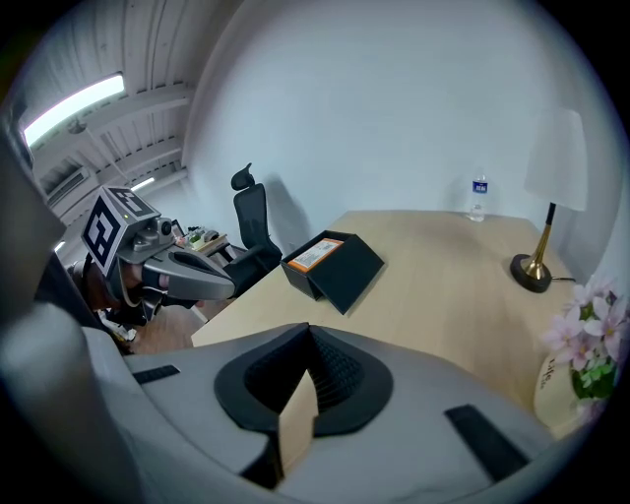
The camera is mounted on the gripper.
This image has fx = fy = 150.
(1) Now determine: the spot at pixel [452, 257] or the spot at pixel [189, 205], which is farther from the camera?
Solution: Farther: the spot at pixel [189, 205]
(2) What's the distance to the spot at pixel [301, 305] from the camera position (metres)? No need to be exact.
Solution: I'd estimate 0.36 metres.
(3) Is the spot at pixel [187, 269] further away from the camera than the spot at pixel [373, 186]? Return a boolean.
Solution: false
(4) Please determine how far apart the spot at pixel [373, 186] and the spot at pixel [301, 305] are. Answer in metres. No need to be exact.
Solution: That's roughly 0.67 metres.
